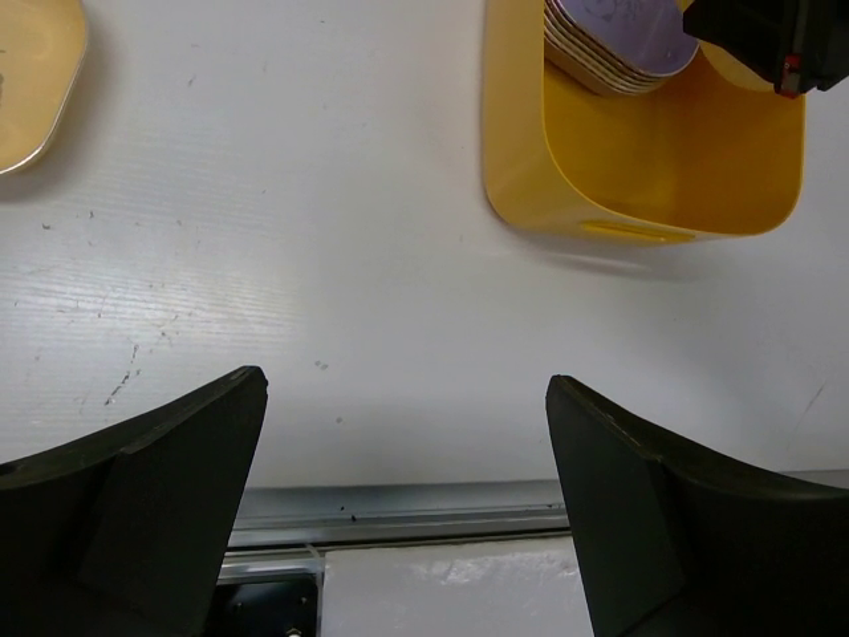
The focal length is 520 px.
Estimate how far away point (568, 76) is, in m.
0.437
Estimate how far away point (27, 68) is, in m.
0.317
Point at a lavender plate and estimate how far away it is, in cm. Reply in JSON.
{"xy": [641, 32], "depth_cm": 42.5}
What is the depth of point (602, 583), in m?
0.102
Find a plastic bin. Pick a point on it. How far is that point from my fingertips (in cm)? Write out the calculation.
Where the fingertips would meet: pixel (403, 381), depth ~ 14.9 cm
Plastic bin: pixel (691, 159), depth ~ 44.3 cm
Ahead = object depth - fingertip depth = 44.3 - 14.9 = 29.4 cm
Right of the fingertips ~ 23.5 cm
Down from the fingertips ~ -15.7 cm
Distance = sqrt(ahead**2 + right**2 + down**2) = sqrt(29.4**2 + 23.5**2 + (-15.7)**2) = 40.8 cm
